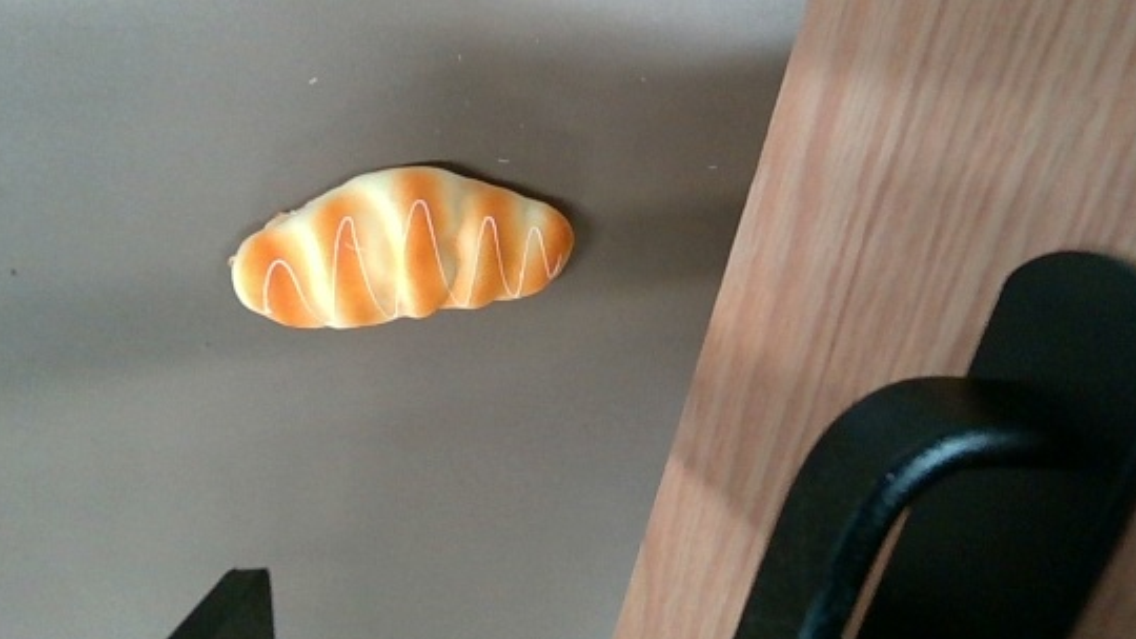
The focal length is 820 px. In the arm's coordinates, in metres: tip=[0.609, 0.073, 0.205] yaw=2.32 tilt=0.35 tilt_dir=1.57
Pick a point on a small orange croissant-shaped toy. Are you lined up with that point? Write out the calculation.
Small orange croissant-shaped toy: pixel (404, 246)
Going straight down, the gripper lands at: (417, 249)
Gap right in the picture ≈ -0.005 m
Gap up in the picture ≈ 0.001 m
Picture right, in the arm's axes = (cos(yaw), sin(yaw)) = (cos(2.32), sin(2.32)) = (-0.681, 0.732)
Picture up, in the arm's axes = (-sin(yaw), cos(yaw)) = (-0.732, -0.681)
Move = gap right · picture right + gap up · picture up = -0.005 · (-0.681, 0.732) + 0.001 · (-0.732, -0.681) = (0.003, -0.004) m
New position = tip + move = (0.609, 0.073) + (0.003, -0.004) = (0.612, 0.069) m
Distance to move = √(0.003² + (-0.004)²) = 0.005 m
Lined up (within 0.02 m)? 0.005 < 0.02, so yes
